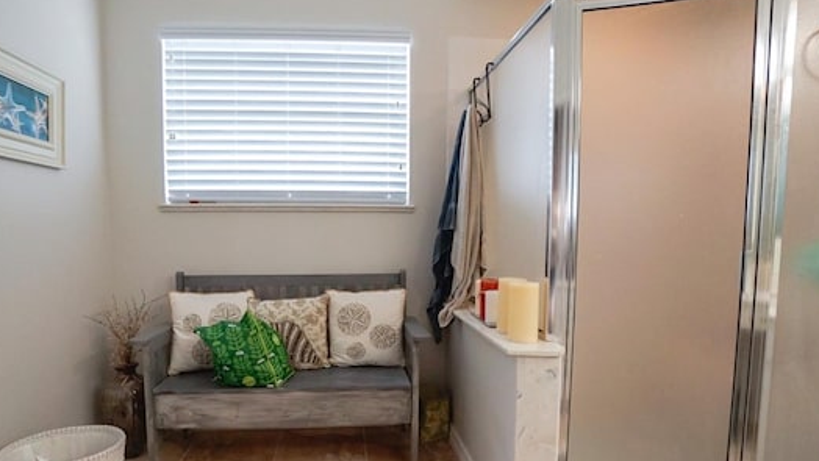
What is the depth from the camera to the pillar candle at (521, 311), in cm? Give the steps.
Edge pixels: (524, 280), (522, 343)
True span parallel to the image plane ~ 21.8 cm
Apparent span = sqrt((524 - 522)**2 + (343 - 280)**2) = 63 px
Focal length ~ 430 px
Distance = focal length * true span / apparent span = 430 * 21.8 / 63 = 148.8 cm
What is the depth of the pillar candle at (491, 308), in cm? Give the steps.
Edge pixels: (491, 290), (491, 327)
True span parallel to the image plane ~ 15.1 cm
Apparent span = 327 - 290 = 37 px
Distance = focal length * true span / apparent span = 430 * 15.1 / 37 = 175.5 cm
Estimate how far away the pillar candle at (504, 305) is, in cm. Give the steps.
Edge pixels: (517, 277), (498, 331)
True span parallel to the image plane ~ 20.9 cm
Apparent span = sqrt((517 - 498)**2 + (331 - 277)**2) = 57 px
Distance = focal length * true span / apparent span = 430 * 20.9 / 57 = 157.7 cm
